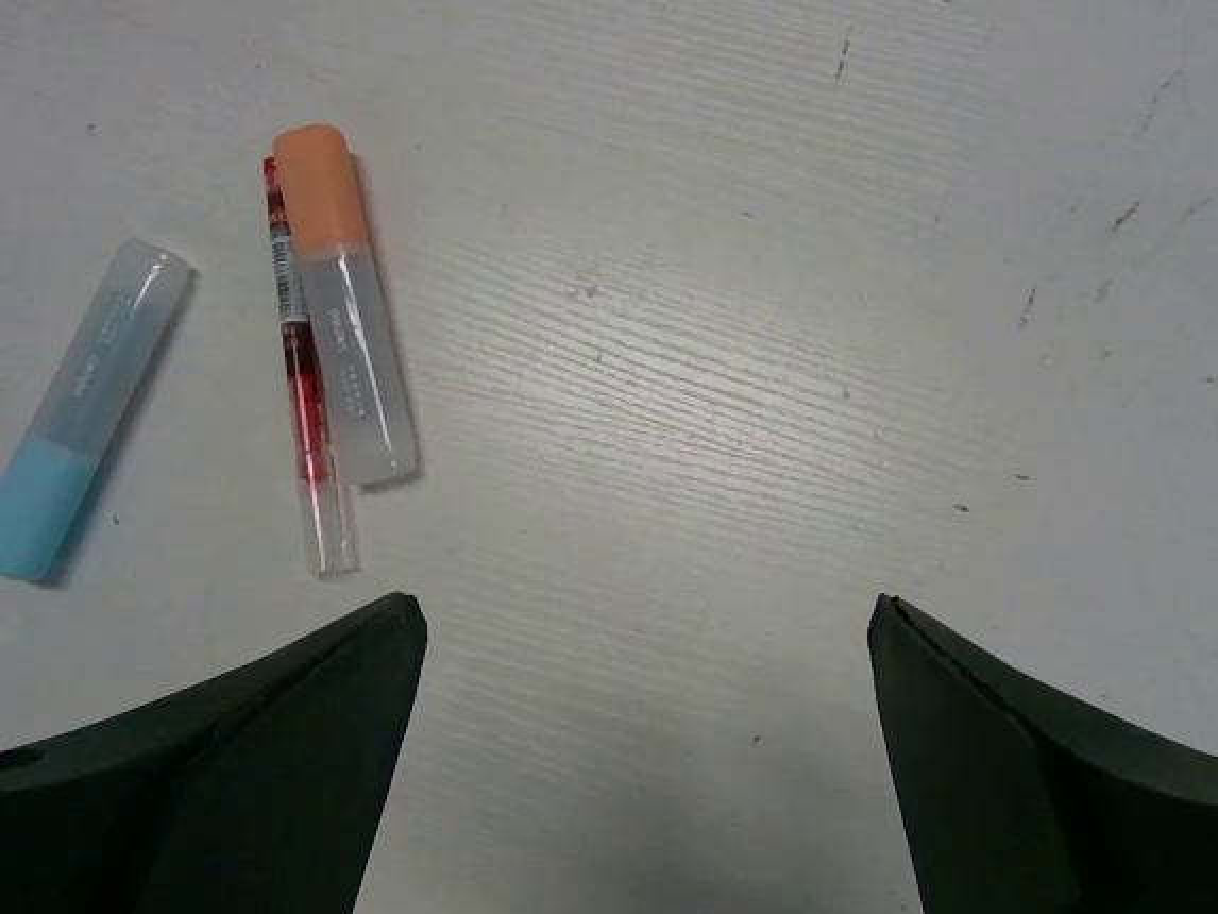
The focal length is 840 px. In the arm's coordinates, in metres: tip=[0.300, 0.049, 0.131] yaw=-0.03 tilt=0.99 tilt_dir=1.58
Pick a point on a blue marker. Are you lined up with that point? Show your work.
Blue marker: pixel (86, 402)
Spot straight below the gripper: (681, 612)
Offset right in the picture ≈ -0.193 m
Offset up in the picture ≈ 0.065 m
Picture right, in the arm's axes = (cos(yaw), sin(yaw)) = (cos(-0.03), sin(-0.03)) = (1.000, -0.030)
Picture up, in the arm's axes = (-sin(yaw), cos(yaw)) = (0.030, 1.000)
Move = offset right × picture right + offset up × picture up = -0.193 × (1.000, -0.030) + 0.065 × (0.030, 1.000) = (-0.191, 0.071) m
Target = tip + move = (0.300, 0.049) + (-0.191, 0.071) = (0.109, 0.120) m
Distance to move = √((-0.191)² + 0.071²) = 0.204 m
Lined up (within 0.02 m)? 0.204 ≥ 0.02, so no
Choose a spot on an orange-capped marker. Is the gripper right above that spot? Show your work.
Orange-capped marker: pixel (351, 309)
Spot straight below the gripper: (681, 612)
Offset right in the picture ≈ -0.107 m
Offset up in the picture ≈ 0.096 m
Picture right, in the arm's axes = (cos(yaw), sin(yaw)) = (cos(-0.03), sin(-0.03)) = (1.000, -0.030)
Picture up, in the arm's axes = (-sin(yaw), cos(yaw)) = (0.030, 1.000)
Move = offset right × picture right + offset up × picture up = -0.107 × (1.000, -0.030) + 0.096 × (0.030, 1.000) = (-0.104, 0.099) m
Target = tip + move = (0.300, 0.049) + (-0.104, 0.099) = (0.196, 0.148) m
Distance to move = √((-0.104)² + 0.099²) = 0.144 m
Lined up (within 0.02 m)? 0.144 ≥ 0.02, so no
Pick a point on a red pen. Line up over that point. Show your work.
Red pen: pixel (307, 383)
Spot straight below the gripper: (681, 612)
Offset right in the picture ≈ -0.124 m
Offset up in the picture ≈ 0.073 m
Picture right, in the arm's axes = (cos(yaw), sin(yaw)) = (cos(-0.03), sin(-0.03)) = (1.000, -0.030)
Picture up, in the arm's axes = (-sin(yaw), cos(yaw)) = (0.030, 1.000)
Move = offset right × picture right + offset up × picture up = -0.124 × (1.000, -0.030) + 0.073 × (0.030, 1.000) = (-0.122, 0.077) m
Target = tip + move = (0.300, 0.049) + (-0.122, 0.077) = (0.178, 0.126) m
Distance to move = √((-0.122)² + 0.077²) = 0.144 m
Lined up before the move (within 0.02 m)? 0.144 ≥ 0.02, so no
